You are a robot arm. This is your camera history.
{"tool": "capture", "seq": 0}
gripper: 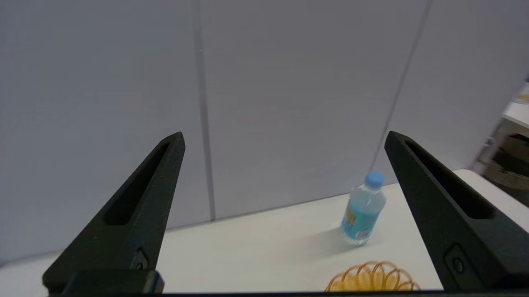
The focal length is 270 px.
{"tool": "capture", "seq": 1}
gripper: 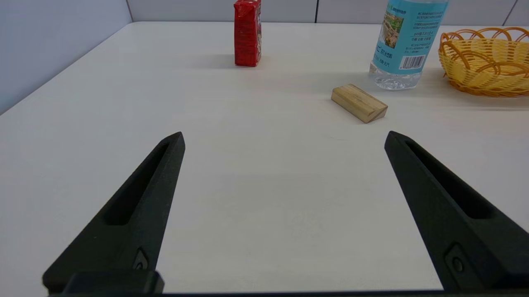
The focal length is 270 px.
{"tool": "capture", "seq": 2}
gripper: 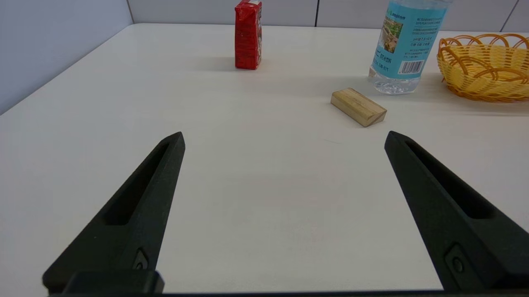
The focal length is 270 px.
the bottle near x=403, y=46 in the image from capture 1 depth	319 mm
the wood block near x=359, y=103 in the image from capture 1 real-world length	66 mm
